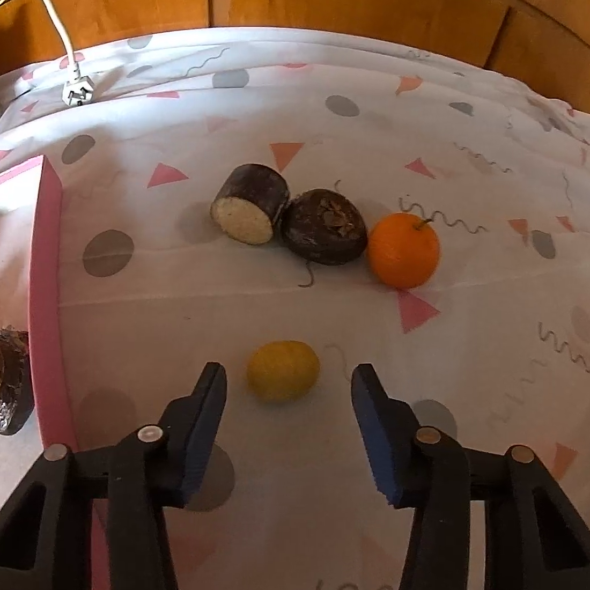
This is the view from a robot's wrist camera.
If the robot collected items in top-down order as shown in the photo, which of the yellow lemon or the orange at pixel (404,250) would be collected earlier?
the orange
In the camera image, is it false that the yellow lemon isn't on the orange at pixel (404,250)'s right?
no
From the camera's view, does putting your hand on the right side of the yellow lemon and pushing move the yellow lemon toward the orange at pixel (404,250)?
no
